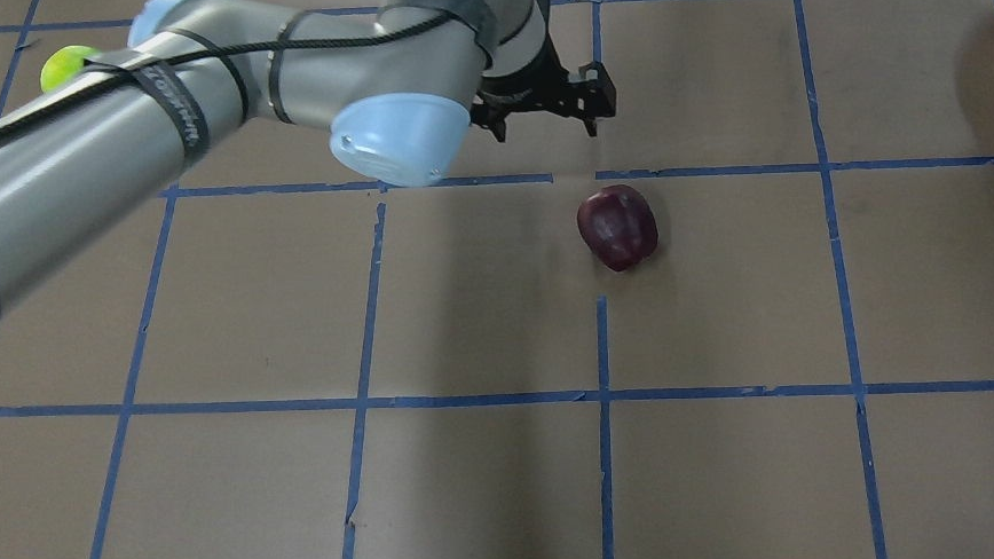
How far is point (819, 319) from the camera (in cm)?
80.4
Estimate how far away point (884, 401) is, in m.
0.770
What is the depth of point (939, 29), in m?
0.939
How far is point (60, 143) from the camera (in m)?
0.378
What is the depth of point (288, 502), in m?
0.761
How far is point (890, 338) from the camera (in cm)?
79.5
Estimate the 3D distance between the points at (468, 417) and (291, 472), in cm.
17.7
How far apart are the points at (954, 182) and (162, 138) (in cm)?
76.0
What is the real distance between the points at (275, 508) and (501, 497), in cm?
21.6
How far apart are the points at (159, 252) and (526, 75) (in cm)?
50.7
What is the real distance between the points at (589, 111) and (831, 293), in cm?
31.6
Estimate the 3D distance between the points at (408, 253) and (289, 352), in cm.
15.6
